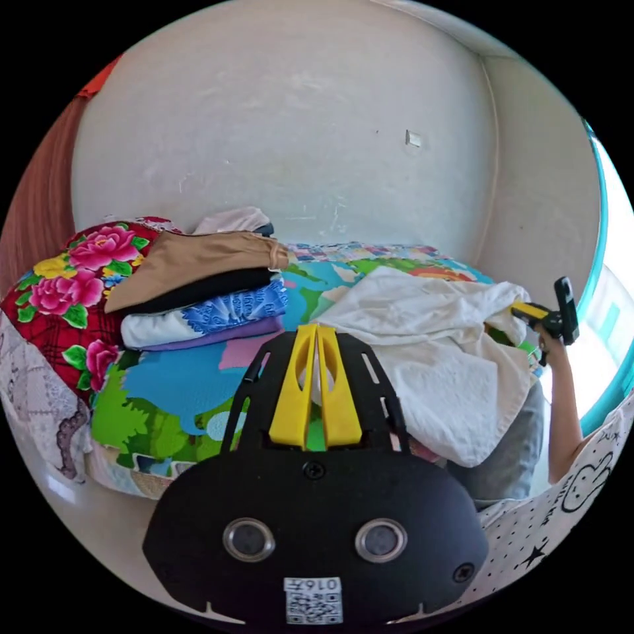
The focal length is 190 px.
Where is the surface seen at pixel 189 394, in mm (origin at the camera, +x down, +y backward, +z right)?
(133, -284, -242)

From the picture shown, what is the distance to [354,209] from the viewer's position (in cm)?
106.0

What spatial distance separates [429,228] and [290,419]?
1562 millimetres

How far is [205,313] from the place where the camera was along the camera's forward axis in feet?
1.09

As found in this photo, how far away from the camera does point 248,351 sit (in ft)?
1.27

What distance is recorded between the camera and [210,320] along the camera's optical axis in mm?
338

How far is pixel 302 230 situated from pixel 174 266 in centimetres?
85.6

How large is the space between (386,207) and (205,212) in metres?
1.15

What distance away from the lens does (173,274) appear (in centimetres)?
33.9

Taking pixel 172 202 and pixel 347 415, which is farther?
pixel 172 202

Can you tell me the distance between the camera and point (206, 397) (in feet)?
0.94

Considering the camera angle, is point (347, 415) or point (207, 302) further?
point (207, 302)

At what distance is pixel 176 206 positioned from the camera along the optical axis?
0.76 m

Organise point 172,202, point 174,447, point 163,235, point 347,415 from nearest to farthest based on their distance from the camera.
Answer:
point 347,415
point 174,447
point 163,235
point 172,202

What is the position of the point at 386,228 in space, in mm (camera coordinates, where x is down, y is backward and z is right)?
(-655, -1145, 468)

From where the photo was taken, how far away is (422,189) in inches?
39.50

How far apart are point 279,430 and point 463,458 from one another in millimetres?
256

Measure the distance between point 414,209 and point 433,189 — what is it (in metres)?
0.25

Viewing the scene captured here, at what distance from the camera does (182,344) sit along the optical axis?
359mm

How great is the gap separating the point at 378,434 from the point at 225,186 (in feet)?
3.98

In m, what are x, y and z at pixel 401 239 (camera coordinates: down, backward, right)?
(-0.605, -1.187, 0.592)

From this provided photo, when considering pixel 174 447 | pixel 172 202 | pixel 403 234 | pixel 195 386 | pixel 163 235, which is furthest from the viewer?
pixel 403 234

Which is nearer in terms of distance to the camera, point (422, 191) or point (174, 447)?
point (174, 447)
